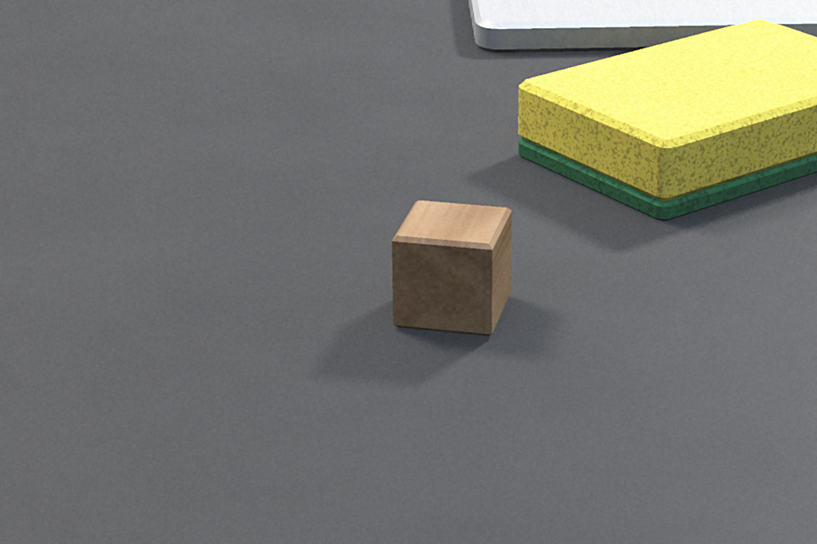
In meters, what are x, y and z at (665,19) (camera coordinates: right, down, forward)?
(0.096, -0.094, 0.759)

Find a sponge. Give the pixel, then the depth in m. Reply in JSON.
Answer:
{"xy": [680, 119], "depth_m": 0.622}

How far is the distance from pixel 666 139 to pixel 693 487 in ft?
0.525

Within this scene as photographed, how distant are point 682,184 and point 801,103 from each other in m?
0.053

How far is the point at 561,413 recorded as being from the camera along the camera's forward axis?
507 millimetres

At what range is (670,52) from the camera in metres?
0.680

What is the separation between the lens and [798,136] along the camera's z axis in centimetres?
63.8

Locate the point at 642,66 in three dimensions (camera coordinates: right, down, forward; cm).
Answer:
(7.6, -6.7, 66.7)

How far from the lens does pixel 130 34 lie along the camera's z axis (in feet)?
2.584

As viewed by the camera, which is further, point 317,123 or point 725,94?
point 317,123

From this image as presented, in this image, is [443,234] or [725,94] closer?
[443,234]

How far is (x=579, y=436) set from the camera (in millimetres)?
497

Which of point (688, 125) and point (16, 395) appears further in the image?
point (688, 125)

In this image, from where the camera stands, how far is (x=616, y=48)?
762mm

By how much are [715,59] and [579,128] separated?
6.6cm

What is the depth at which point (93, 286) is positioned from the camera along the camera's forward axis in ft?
1.899

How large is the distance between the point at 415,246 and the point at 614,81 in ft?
0.467

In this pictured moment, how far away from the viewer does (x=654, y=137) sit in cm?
61.0
